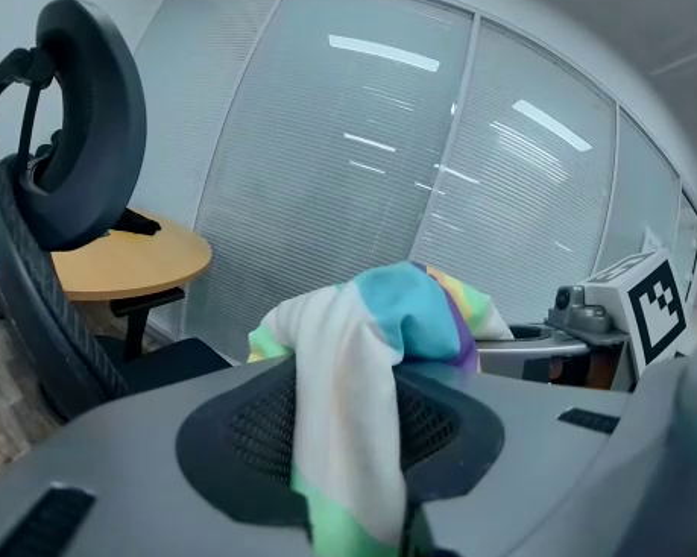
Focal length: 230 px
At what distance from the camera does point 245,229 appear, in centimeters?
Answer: 101.2 centimeters
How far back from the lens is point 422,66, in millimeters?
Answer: 789 millimeters
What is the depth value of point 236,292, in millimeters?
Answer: 1090 millimeters
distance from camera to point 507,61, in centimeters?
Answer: 73.9 centimeters
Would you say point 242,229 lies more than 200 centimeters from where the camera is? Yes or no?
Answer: no
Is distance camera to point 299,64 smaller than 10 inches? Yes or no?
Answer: no
